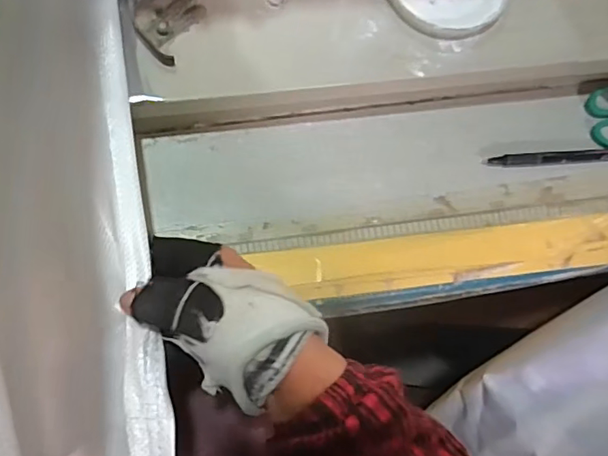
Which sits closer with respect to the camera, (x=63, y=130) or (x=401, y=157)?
(x=63, y=130)

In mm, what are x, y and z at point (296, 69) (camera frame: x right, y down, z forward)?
(-9, -110, 390)

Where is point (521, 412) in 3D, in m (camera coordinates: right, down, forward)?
(0.224, 0.198, 0.591)

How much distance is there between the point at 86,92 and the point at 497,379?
506 mm

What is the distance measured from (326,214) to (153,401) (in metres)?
0.203

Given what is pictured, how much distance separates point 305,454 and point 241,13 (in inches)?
11.72

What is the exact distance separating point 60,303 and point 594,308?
1.533 ft

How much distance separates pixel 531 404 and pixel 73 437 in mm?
473

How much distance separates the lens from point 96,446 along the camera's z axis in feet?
1.014

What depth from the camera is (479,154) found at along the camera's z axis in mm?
461

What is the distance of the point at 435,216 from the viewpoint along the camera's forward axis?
0.446 meters

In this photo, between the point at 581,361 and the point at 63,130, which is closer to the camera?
the point at 63,130

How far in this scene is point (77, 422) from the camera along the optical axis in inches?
12.06

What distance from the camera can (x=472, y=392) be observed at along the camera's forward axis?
2.095 ft

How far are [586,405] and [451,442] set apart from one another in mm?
325

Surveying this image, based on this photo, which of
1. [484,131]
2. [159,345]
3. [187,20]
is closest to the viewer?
[159,345]

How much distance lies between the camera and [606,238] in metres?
0.475

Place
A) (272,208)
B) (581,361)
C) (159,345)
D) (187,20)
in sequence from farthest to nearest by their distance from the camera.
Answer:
(581,361) → (272,208) → (187,20) → (159,345)

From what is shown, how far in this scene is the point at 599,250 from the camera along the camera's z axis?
0.469 metres

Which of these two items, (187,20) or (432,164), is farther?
(432,164)

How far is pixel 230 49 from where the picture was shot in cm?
38.3

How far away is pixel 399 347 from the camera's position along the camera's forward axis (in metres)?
1.285

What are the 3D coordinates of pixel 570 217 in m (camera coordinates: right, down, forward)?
(0.209, -0.005, 0.473)
